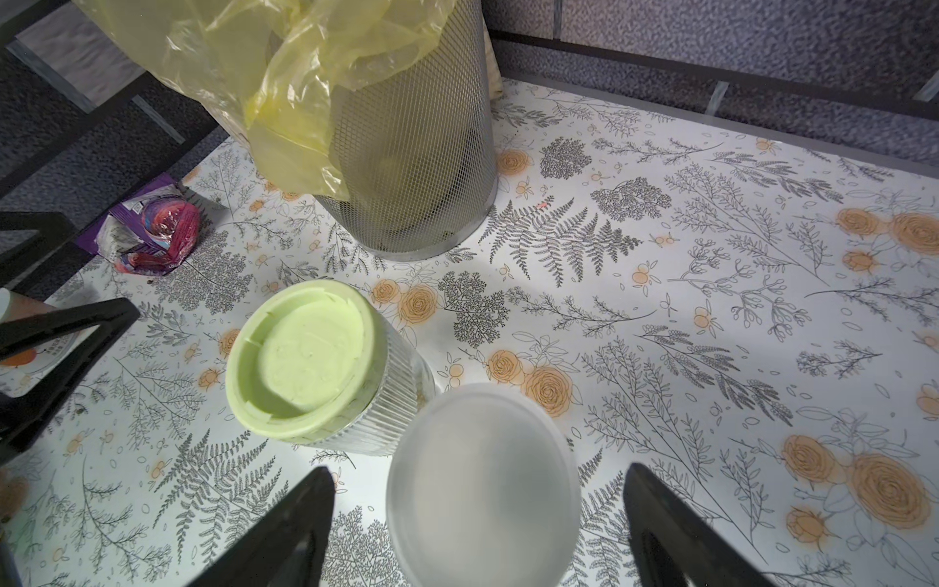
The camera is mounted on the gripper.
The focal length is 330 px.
Going by the picture, should the yellow bag at (262, 57) be shifted right or left to make it more off-centre? -> left
Which image direction, left or right, takes a centred tool toward the green lid? -> left
